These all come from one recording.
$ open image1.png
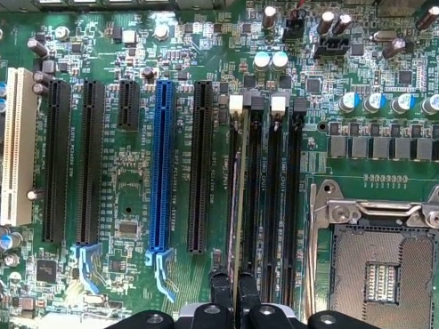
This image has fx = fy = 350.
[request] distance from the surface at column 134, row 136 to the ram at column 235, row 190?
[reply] 2.5 inches
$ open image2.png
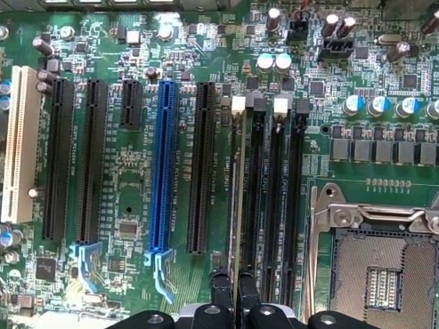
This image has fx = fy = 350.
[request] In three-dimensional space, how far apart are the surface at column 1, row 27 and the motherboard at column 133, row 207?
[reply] 5.3 inches
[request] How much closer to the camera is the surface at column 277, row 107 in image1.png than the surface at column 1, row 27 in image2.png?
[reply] 1.4 inches
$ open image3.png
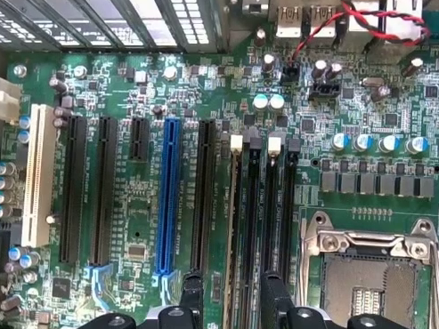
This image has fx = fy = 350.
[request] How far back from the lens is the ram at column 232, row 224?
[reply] 7.9 inches
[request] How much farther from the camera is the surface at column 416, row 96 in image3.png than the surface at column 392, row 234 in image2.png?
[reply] 1.1 inches
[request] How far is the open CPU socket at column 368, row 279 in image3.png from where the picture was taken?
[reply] 7.7 inches
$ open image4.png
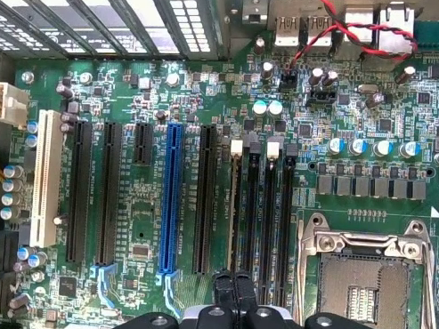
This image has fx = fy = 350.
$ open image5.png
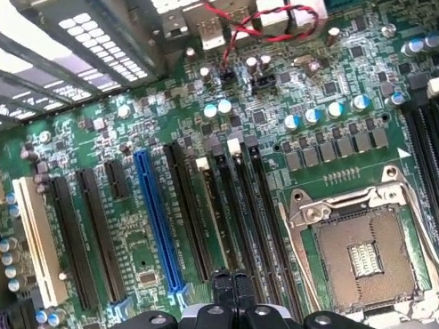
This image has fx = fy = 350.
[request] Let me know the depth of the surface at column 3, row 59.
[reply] 6.0 inches
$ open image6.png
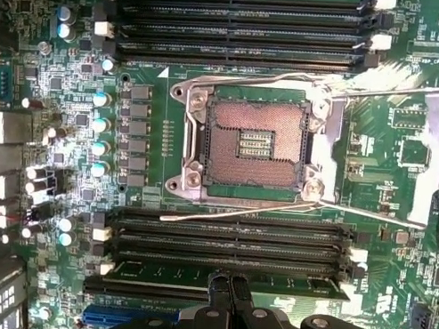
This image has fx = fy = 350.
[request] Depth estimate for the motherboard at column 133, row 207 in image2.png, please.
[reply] 7.5 inches
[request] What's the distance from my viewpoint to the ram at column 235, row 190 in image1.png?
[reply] 7.3 inches
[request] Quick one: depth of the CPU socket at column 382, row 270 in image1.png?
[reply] 7.0 inches
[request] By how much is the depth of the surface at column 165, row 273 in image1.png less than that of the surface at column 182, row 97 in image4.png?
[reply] 1.6 inches
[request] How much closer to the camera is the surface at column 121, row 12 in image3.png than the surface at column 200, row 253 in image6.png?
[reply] 1.5 inches
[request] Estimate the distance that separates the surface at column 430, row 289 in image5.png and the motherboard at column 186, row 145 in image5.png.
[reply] 6.7 inches
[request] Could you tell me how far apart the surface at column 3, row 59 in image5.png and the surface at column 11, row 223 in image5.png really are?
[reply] 5.0 inches
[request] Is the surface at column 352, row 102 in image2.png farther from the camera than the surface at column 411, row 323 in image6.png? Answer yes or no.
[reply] no
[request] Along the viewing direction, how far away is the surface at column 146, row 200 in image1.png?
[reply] 7.6 inches
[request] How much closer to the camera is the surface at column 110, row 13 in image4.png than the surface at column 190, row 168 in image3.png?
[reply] 1.5 inches
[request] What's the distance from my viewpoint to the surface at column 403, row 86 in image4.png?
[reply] 8.4 inches
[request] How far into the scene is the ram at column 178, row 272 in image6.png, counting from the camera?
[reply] 7.9 inches
